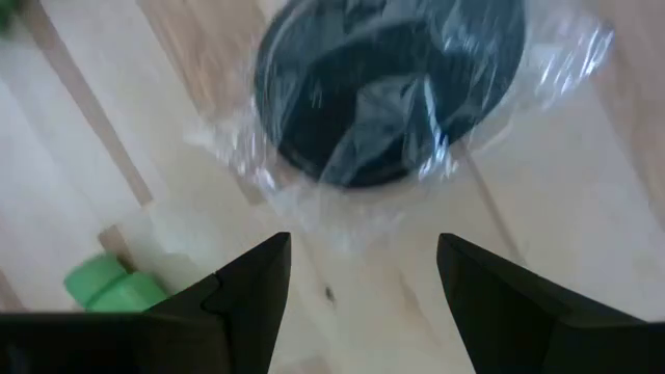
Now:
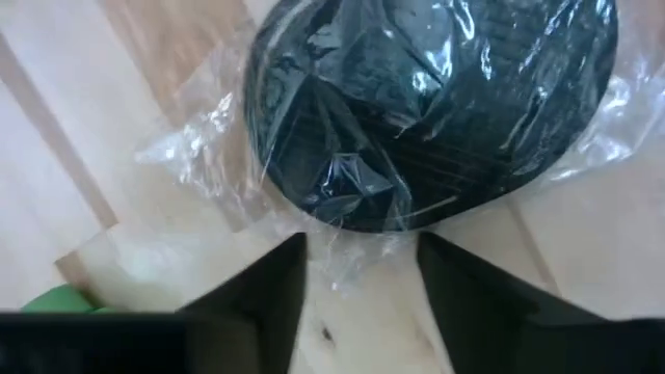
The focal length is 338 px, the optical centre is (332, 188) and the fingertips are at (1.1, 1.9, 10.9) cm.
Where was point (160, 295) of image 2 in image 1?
[185, 262]
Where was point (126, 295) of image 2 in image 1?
[156, 262]
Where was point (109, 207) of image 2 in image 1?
[146, 187]
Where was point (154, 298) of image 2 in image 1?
[180, 265]
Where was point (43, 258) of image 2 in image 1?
[88, 230]
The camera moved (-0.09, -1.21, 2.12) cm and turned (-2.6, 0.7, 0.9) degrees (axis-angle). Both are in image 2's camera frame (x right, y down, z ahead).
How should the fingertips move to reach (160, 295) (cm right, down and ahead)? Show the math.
Same point in image 1: (185, 262)
Lens distortion: small
Corrected for the turn = (185, 262) rotated by (2.6, -0.7, -0.9) degrees = (182, 249)
Parallax in y = 249 − 295 = -46 px
Pixels from centre = 249 − 188 = 61 px
Depth = (focal length × move down − pixels from centre × move ahead) / parallax = (338 × (-1.21) − 61 × 2.12) / (-46) = (-408.98 − 129.32) / (-46) = -538.3 / (-46) = 11.7 cm
Right of the camera = (x − centre x) × depth / focal length = (160 − 332) × 11.7 / 338 = -6.0 cm
Down from the camera = (y − centre y) × depth / focal length = (295 − 188) × 11.7 / 338 = 3.7 cm
From the fingertips = (right, down, depth) − fingertips = (-6.0, 3.7, 11.7) − (1.1, 1.9, 10.9) = (-7.1, 1.8, 0.8) cm
Would the fingertips close on that exact spot? no
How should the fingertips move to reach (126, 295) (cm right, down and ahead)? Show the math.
Same point in image 1: (156, 262)
Lens distortion: small
Corrected for the turn = (156, 262) rotated by (2.6, -0.7, -0.9) degrees = (153, 249)
Parallax in y = 249 − 295 = -46 px
Pixels from centre = 249 − 188 = 61 px
Depth = (focal length × move down − pixels from centre × move ahead) / parallax = (338 × (-1.21) − 61 × 2.12) / (-46) = (-408.98 − 129.32) / (-46) = -538.3 / (-46) = 11.7 cm
Right of the camera = (x − centre x) × depth / focal length = (126 − 332) × 11.7 / 338 = -7.1 cm
Down from the camera = (y − centre y) × depth / focal length = (295 − 188) × 11.7 / 338 = 3.7 cm
From the fingertips = (right, down, depth) − fingertips = (-7.1, 3.7, 11.7) − (1.1, 1.9, 10.9) = (-8.2, 1.8, 0.8) cm
Would the fingertips close on that exact spot? no
